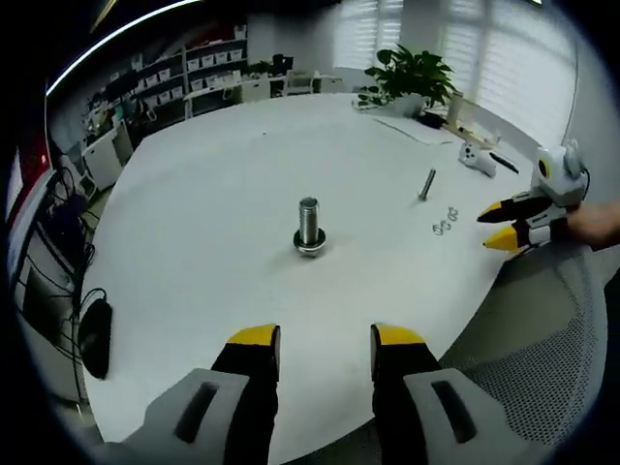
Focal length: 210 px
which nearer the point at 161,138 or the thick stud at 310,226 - The thick stud at 310,226
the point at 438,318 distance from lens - 7.4 in
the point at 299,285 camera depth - 8.4 in
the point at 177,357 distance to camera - 5.6 in
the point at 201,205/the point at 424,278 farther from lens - The point at 201,205
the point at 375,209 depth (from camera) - 11.9 in
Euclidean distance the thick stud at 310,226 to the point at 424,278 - 5.9 in
